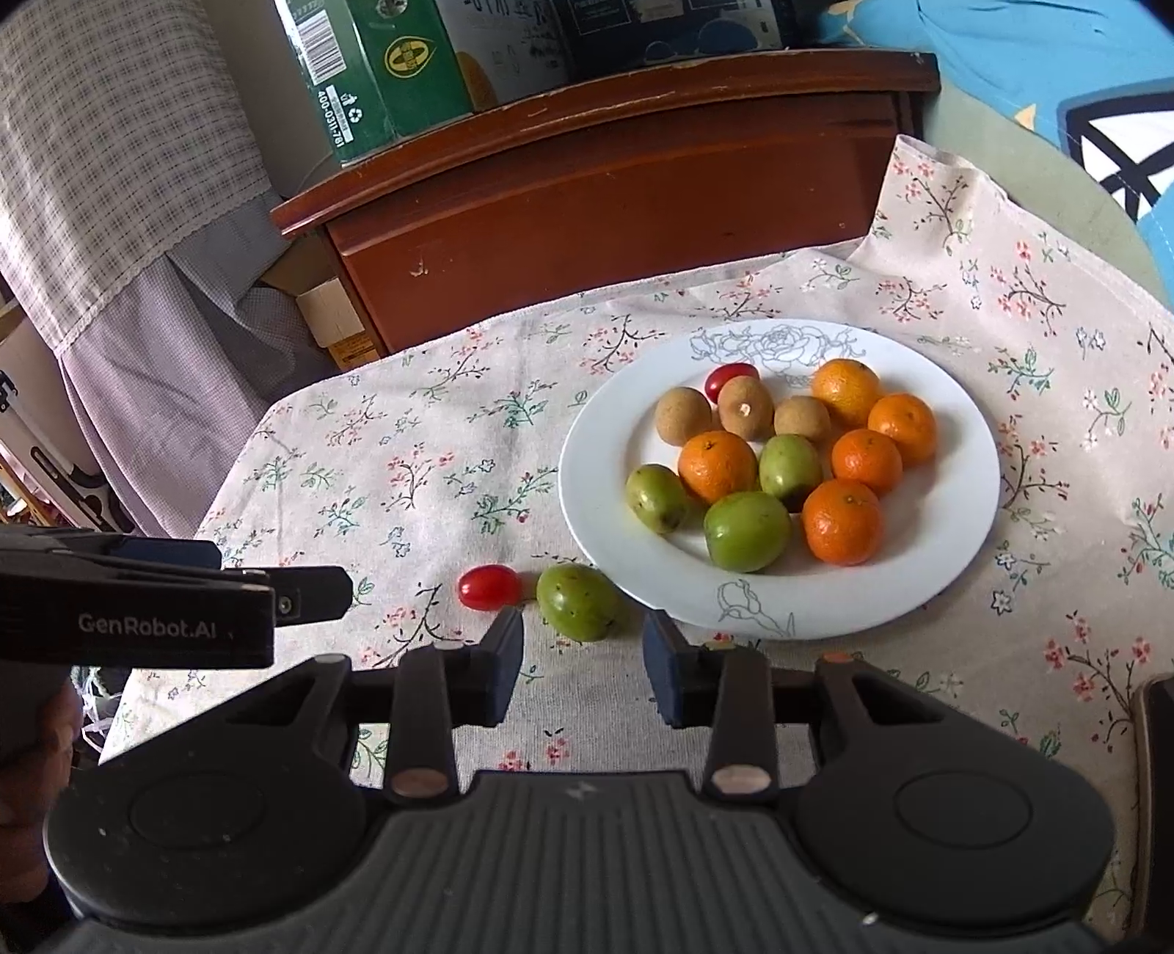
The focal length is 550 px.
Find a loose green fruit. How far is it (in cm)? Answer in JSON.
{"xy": [578, 602], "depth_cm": 19.3}
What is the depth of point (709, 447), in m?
0.214
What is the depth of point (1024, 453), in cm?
19.6
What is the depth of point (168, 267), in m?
0.425
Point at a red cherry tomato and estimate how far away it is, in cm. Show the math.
Location: (490, 587)
Edge pixels: (457, 587), (522, 587)
Size in pixels = 522 - 457 = 65 px
True size: about 2.7 cm
Distance = focal length * true size / size in pixels = 550 * 2.7 / 65 = 22.8 cm
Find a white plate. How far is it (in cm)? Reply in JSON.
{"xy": [954, 528], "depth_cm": 17.4}
